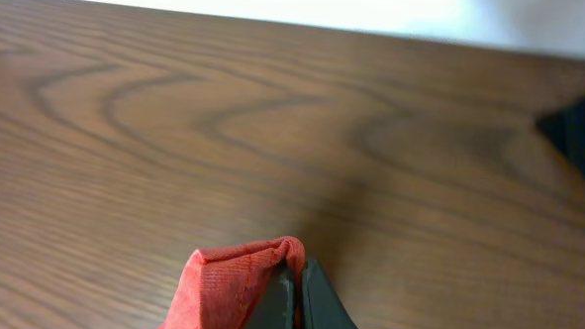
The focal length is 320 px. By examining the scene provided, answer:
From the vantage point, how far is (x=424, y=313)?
8.77 inches

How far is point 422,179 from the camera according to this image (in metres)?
0.241

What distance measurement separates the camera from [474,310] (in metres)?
0.218

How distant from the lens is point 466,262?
22.4cm

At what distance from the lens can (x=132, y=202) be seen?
0.924 ft

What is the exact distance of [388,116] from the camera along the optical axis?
0.838 ft

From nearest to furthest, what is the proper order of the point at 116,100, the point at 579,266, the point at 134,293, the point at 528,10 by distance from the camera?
the point at 579,266, the point at 528,10, the point at 134,293, the point at 116,100

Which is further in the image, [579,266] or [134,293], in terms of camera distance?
[134,293]

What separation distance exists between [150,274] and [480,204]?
0.264 meters

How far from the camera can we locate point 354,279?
236 millimetres

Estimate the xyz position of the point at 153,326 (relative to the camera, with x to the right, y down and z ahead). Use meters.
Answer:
(-0.111, 0.130, 0.256)

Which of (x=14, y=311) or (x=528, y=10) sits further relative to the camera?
(x=14, y=311)

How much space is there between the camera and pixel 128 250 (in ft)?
0.898

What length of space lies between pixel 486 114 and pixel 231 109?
0.674 feet

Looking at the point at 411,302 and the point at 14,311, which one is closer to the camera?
the point at 411,302

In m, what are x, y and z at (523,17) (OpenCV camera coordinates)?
(0.170, -0.109, 0.234)

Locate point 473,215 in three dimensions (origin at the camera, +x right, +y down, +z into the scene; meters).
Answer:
(0.131, 0.037, 0.230)

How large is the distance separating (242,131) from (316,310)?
0.225 metres

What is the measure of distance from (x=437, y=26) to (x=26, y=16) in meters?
0.418

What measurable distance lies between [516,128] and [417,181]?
8.3 cm

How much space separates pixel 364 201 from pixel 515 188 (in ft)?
0.351

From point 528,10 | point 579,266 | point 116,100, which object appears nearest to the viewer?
point 579,266

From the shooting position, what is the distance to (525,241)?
0.220m
